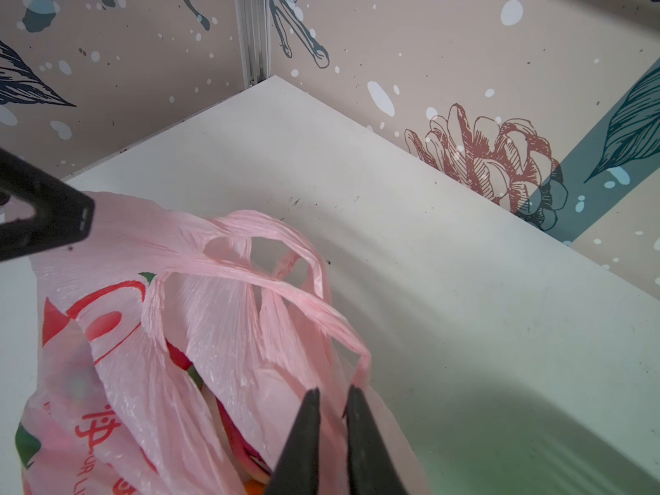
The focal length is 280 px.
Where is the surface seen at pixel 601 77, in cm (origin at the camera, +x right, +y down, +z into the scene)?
(31.1, -18.2, 31.0)

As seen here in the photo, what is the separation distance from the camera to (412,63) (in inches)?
16.36

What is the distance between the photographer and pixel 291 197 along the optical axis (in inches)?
15.50

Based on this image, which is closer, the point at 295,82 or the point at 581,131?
the point at 581,131

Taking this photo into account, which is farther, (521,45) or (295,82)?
(295,82)

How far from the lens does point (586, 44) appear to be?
30.2cm

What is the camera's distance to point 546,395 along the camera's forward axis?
29.5 centimetres

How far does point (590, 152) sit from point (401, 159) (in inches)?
9.73

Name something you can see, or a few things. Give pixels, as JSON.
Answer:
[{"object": "pink handle strip", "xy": [281, 289]}]

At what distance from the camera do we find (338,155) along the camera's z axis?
1.491 ft

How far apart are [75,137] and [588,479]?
72.2cm

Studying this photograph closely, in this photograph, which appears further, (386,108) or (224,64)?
(224,64)

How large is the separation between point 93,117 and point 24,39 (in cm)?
10.1

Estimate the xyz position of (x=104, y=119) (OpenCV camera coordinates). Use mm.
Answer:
(-341, -182, 423)

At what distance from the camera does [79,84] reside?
1.237 ft

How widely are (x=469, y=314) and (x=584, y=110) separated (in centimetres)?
27.6

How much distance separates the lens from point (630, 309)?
0.370 m

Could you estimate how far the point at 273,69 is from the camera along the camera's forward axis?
570 millimetres
